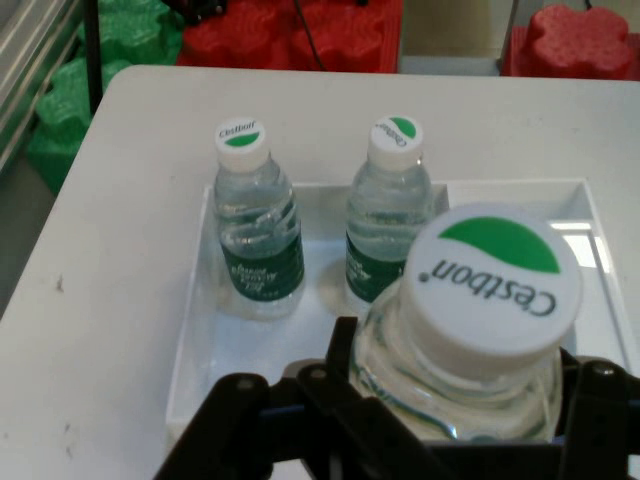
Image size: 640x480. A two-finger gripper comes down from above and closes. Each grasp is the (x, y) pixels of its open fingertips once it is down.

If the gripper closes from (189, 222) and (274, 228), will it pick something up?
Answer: No

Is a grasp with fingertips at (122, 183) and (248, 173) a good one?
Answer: No

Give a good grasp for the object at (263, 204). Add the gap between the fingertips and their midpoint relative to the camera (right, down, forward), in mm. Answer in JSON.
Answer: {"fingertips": [[184, 182], [309, 166]], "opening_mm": 81, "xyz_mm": [-47, -42, 388]}

